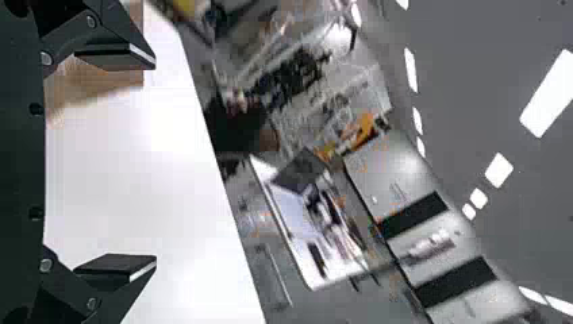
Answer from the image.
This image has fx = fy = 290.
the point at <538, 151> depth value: 322 cm
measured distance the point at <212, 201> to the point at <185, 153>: 12 cm
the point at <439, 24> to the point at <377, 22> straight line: 209 cm
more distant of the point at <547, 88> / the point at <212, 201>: The point at <547, 88>
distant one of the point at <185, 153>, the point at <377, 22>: The point at <377, 22>
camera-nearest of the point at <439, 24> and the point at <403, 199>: The point at <439, 24>
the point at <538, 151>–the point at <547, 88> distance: 107 cm
